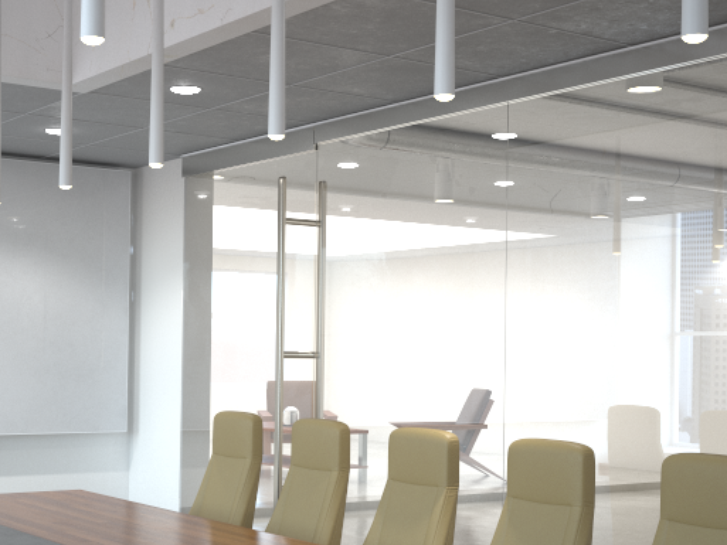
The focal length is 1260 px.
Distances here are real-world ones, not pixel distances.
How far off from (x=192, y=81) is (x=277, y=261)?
6.43ft

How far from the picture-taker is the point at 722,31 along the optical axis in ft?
22.6

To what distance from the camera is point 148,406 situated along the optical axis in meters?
11.6

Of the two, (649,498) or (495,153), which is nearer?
(649,498)

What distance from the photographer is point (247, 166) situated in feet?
34.2

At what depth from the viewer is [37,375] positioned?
11.1 metres

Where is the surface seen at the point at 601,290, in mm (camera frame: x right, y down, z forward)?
(1361, 111, 7442)

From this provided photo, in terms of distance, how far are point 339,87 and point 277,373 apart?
7.86ft

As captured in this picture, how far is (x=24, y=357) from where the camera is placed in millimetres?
11011

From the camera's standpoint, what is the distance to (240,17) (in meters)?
6.58

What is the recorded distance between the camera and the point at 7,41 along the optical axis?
25.9 feet

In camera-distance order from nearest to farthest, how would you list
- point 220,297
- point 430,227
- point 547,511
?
point 547,511, point 430,227, point 220,297

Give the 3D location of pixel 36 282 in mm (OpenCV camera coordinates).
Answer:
(-2947, 83, 11116)

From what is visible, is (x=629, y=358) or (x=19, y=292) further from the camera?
(x=19, y=292)

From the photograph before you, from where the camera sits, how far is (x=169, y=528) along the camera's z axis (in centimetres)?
593

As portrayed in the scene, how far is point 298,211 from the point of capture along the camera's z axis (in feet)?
32.2

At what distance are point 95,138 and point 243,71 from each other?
9.25 feet

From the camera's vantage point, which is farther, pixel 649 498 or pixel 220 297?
pixel 220 297

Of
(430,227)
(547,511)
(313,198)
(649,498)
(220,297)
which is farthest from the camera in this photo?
(220,297)

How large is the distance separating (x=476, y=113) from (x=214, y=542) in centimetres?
384

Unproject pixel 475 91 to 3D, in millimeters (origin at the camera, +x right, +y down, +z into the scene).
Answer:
(711, -1165, 8303)

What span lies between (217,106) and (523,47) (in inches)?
100

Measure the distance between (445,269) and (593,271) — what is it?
4.11 feet
